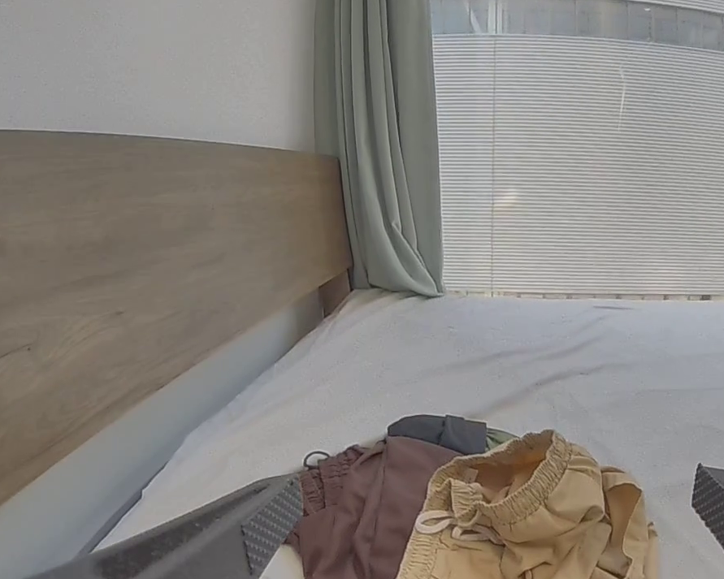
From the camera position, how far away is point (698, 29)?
1.07 m

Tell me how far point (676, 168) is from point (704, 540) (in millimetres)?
1410

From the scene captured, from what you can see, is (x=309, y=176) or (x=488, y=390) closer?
(x=488, y=390)

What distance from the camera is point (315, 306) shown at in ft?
4.48

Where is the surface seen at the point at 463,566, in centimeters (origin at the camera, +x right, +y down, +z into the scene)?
(8.4, 27.3, 36.2)

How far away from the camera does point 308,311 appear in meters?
1.30

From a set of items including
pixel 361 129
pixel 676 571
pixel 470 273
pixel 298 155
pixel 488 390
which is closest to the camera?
pixel 676 571

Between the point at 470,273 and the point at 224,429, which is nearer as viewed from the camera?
the point at 224,429

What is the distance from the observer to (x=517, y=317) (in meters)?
1.17

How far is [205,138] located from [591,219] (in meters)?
1.29

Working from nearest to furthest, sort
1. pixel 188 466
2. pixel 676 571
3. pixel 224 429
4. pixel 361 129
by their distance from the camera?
pixel 676 571
pixel 188 466
pixel 224 429
pixel 361 129

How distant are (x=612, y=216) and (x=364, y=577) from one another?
57.64 inches

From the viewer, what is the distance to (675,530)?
14.76 inches

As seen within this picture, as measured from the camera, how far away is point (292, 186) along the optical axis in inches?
44.88

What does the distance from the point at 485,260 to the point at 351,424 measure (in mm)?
1026

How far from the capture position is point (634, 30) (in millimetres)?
1167

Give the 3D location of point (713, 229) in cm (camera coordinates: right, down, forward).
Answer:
(133.3, -23.0, 123.6)

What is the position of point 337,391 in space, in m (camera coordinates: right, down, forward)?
(-0.051, 0.195, 0.819)

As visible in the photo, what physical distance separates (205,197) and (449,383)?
1.942 ft

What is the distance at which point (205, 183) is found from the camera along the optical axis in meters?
0.81

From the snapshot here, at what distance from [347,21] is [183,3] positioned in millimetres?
685

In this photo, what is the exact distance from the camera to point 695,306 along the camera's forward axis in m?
1.11

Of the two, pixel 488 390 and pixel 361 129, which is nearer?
pixel 488 390
